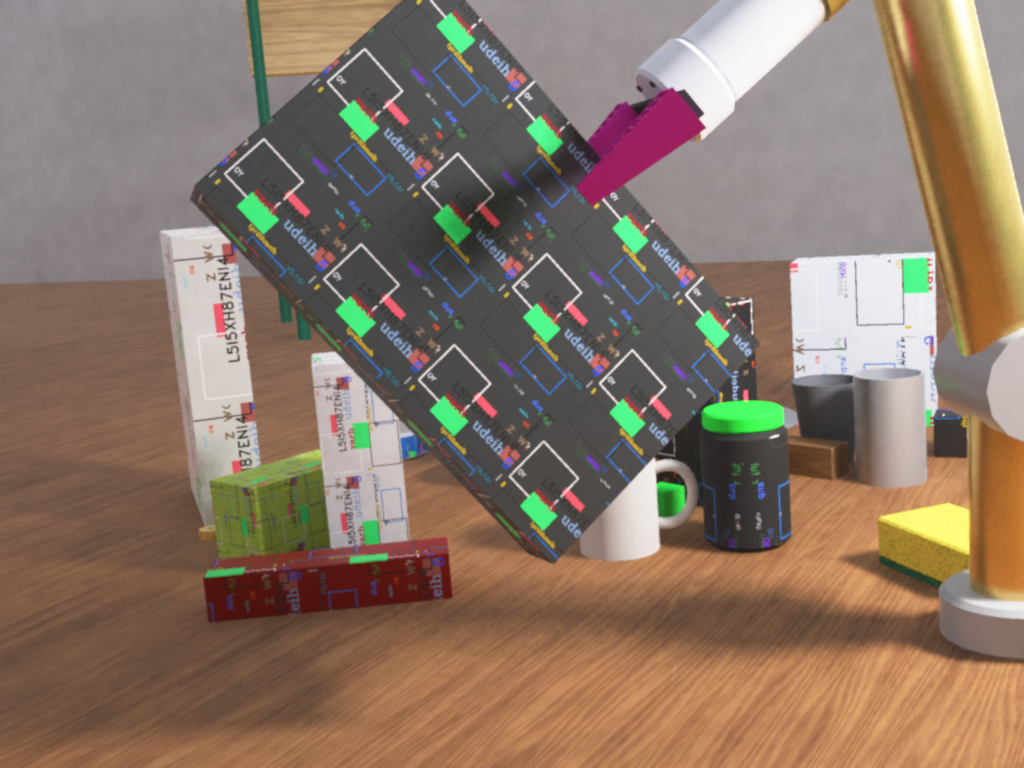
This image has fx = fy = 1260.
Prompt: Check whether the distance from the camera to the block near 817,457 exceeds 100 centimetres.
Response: yes

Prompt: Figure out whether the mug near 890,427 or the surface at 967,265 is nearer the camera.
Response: I'd say the surface at 967,265.

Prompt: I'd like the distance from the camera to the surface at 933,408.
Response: It's roughly 148.9 centimetres from the lens.

